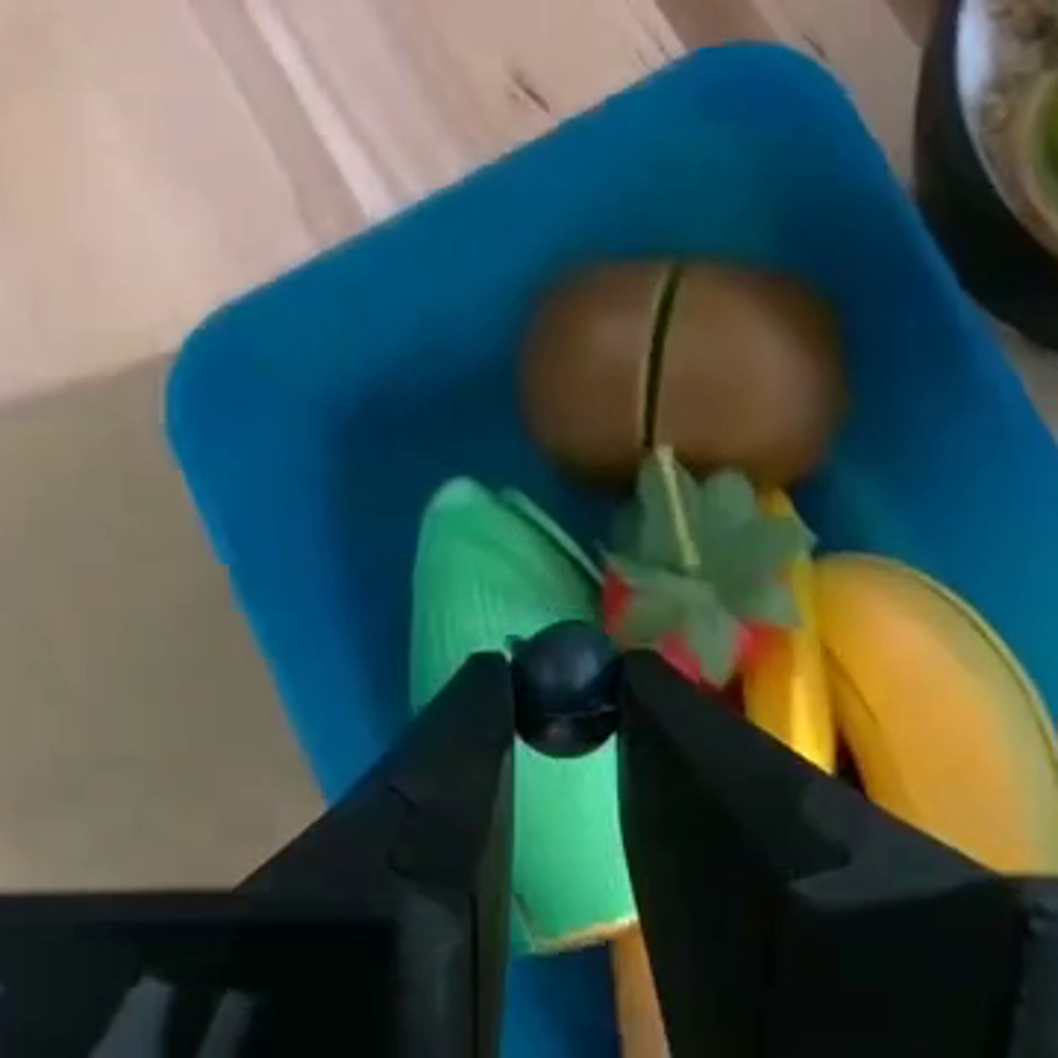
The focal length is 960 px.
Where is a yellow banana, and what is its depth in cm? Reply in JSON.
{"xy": [936, 721], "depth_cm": 17.1}
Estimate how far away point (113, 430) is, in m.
0.245
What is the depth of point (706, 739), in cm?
8.1
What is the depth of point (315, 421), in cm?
19.5
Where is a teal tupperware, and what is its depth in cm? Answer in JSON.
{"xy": [260, 471], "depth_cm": 18.0}
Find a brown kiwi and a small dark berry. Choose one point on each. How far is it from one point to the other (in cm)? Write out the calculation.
Brown kiwi: pixel (677, 362), depth ≈ 16.8 cm
Small dark berry: pixel (556, 686), depth ≈ 10.1 cm
Offset across the image ≈ 5.3 cm
Depth offset = 16.8 - 10.1 = 6.7 cm
Total distance = sqrt(offset across the image^2 + depth offset^2) = sqrt(5.3^2 + 6.7^2) = 8.5 cm
